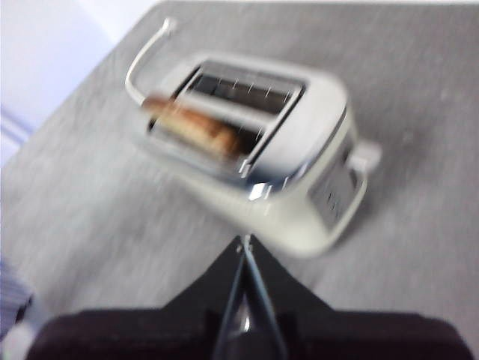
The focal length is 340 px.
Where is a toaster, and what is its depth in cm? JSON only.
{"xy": [292, 183], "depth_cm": 28.6}
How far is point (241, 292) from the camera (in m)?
0.109
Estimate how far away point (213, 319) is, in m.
0.067
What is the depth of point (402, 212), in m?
0.410
